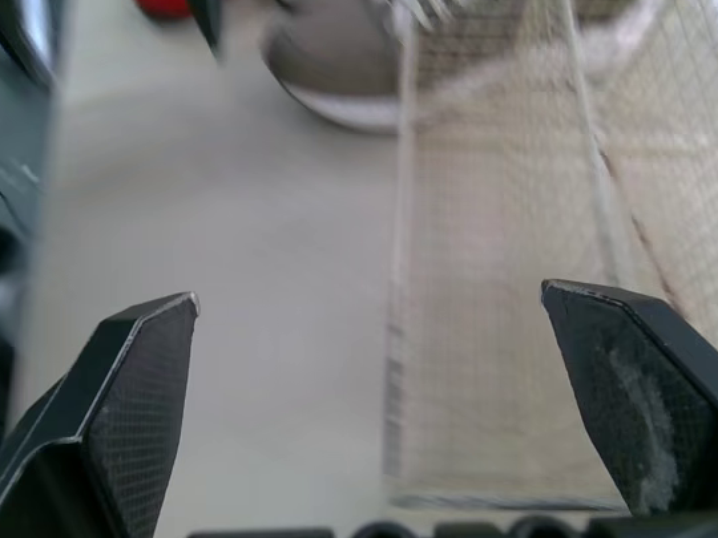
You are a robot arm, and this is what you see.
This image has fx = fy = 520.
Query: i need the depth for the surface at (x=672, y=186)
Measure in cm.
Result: About 34.9 centimetres.
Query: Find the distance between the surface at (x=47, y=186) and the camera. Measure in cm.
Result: About 34.1 centimetres.
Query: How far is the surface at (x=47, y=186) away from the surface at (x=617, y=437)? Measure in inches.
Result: About 14.6 inches.
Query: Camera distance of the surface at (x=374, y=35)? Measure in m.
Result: About 0.313 metres.
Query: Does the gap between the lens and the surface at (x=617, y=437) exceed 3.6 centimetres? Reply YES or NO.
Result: YES.
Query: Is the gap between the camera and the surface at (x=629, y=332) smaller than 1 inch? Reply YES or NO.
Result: NO.
